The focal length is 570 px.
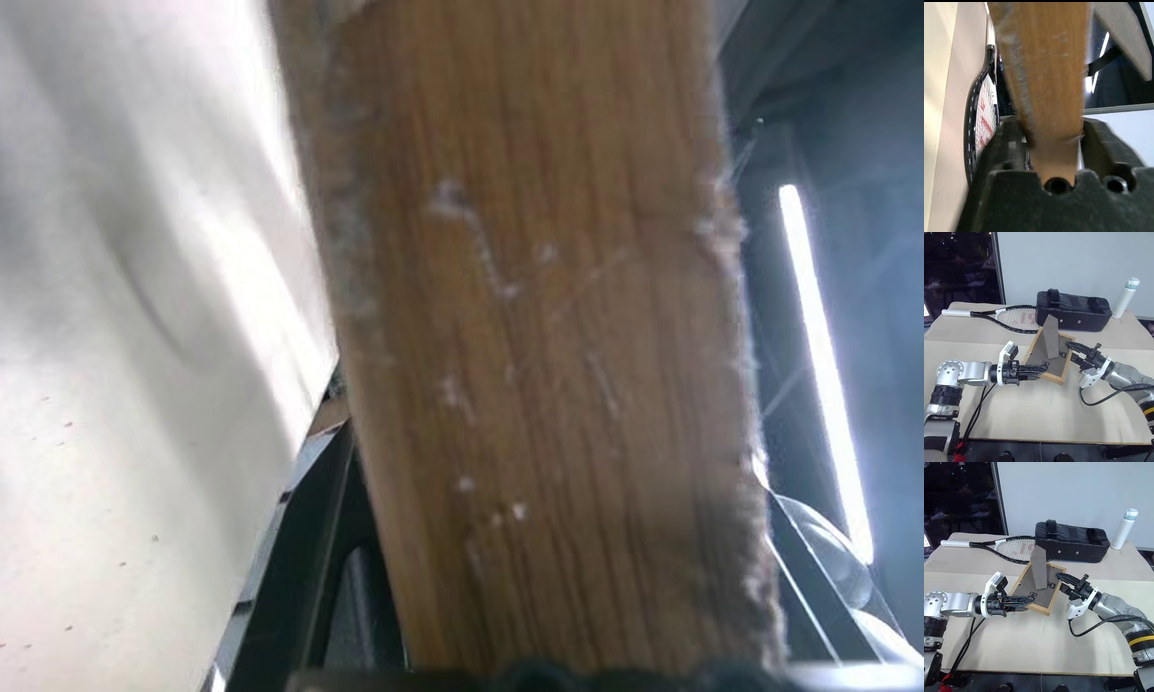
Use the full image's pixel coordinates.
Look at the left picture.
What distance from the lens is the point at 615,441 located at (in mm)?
59

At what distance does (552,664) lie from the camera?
0.205 feet

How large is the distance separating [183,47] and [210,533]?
0.831 ft

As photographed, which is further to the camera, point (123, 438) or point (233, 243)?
point (233, 243)

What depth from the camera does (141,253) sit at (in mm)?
233

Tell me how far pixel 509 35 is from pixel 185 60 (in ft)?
1.037

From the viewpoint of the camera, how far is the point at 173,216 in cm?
26.2

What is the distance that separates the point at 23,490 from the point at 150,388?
0.065 meters

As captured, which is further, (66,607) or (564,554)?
(66,607)

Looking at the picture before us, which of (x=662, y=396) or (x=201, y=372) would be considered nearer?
(x=662, y=396)

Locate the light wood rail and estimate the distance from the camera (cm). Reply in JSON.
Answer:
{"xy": [549, 363], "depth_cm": 5.9}

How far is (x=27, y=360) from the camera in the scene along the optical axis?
0.170 metres

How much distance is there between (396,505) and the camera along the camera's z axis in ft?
0.206

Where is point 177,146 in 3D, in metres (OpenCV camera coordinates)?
(-0.140, -0.100, 0.278)

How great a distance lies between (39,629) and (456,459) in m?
0.162

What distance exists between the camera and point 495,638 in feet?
0.211

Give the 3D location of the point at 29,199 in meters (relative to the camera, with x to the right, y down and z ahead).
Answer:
(-0.143, -0.049, 0.185)

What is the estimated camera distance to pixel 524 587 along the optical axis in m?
0.063
